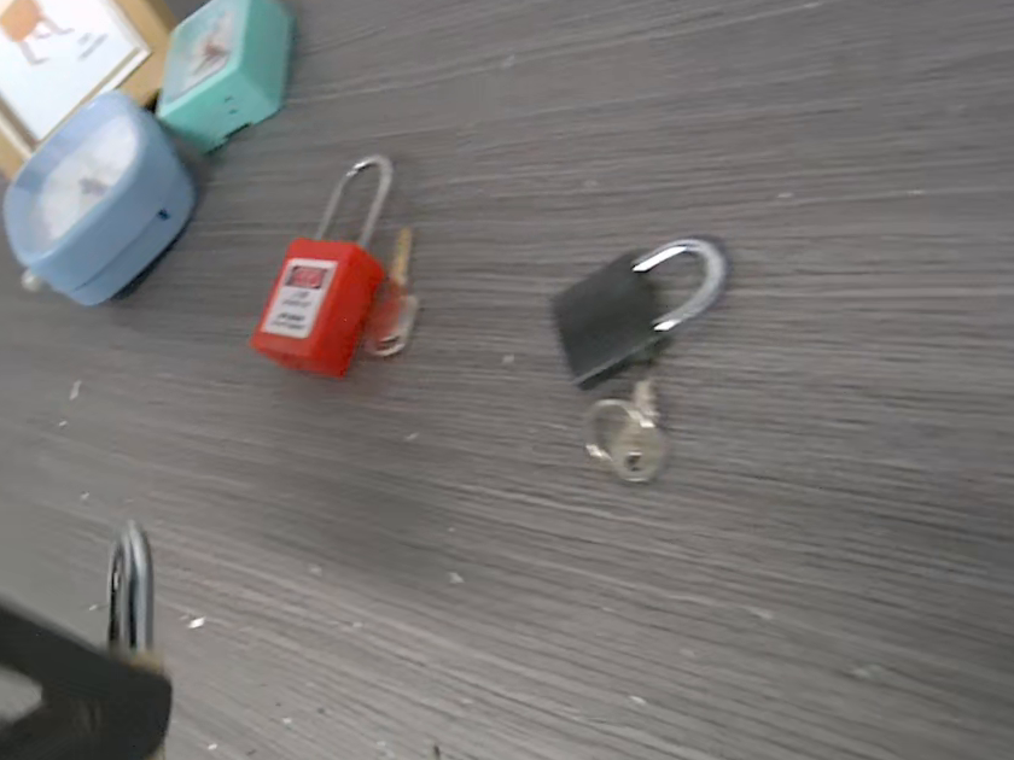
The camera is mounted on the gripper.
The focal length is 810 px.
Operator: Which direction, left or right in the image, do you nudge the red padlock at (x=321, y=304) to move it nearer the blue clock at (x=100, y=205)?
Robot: Left
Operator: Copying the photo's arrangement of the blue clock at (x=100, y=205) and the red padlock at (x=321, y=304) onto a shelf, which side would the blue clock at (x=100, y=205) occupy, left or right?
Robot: Left
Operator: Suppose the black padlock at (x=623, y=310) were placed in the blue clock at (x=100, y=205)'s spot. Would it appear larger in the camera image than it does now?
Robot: No
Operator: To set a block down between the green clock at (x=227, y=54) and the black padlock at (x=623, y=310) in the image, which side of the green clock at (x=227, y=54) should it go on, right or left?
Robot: Right
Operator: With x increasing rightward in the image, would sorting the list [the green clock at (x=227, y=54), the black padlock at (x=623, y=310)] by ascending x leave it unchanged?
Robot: Yes
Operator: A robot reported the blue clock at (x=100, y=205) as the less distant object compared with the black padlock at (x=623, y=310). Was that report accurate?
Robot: No
